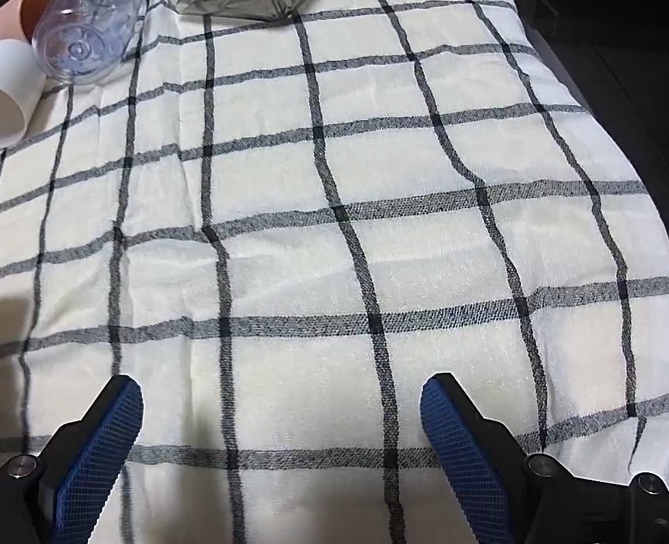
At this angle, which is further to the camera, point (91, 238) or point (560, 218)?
point (91, 238)

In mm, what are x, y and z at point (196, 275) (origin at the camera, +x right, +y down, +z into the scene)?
(-60, 2, 177)

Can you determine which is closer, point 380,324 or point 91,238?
point 380,324

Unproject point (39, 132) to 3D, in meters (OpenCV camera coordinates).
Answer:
(-0.208, -0.101, 0.236)

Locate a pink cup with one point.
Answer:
[3, 18]

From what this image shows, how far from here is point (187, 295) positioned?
0.174m

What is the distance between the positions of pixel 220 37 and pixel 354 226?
178 millimetres

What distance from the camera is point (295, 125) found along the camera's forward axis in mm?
206

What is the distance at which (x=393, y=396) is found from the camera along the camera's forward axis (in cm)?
15.1

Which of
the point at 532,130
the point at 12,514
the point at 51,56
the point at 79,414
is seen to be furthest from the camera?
the point at 51,56

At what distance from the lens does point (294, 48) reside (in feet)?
0.764

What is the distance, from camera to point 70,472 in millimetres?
65

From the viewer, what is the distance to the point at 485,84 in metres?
0.206

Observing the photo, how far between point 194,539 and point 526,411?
0.136 metres

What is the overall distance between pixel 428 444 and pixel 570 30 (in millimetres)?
884

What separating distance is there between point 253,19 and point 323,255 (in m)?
0.186

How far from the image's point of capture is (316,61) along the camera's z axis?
8.86 inches

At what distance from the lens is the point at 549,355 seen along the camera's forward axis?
0.149 metres

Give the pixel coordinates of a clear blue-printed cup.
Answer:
[91, 21]
